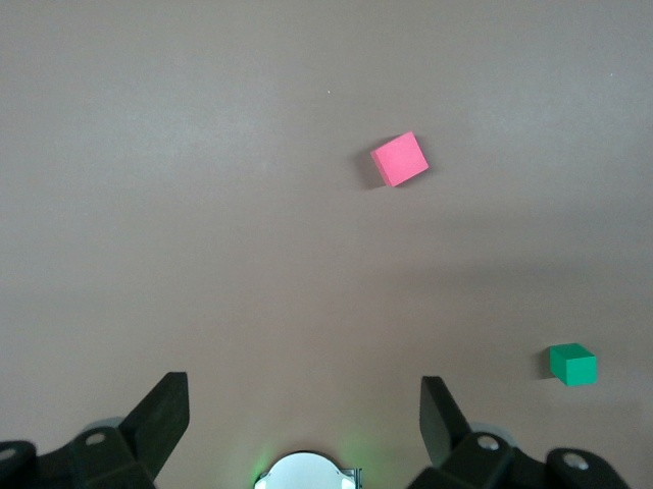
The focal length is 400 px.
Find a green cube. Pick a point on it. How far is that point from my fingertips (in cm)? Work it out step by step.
Where the fingertips would meet: pixel (304, 398), depth ~ 16.4 cm
Green cube: pixel (572, 362), depth ~ 64.6 cm
Ahead = object depth - fingertip depth = 64.6 - 16.4 = 48.2 cm
Right of the fingertips ~ 41.1 cm
Down from the fingertips ~ 12.5 cm
Distance = sqrt(ahead**2 + right**2 + down**2) = sqrt(48.2**2 + 41.1**2 + 12.5**2) = 64.6 cm
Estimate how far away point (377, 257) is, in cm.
65.8
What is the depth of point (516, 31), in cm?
58.5
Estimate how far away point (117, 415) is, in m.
0.72
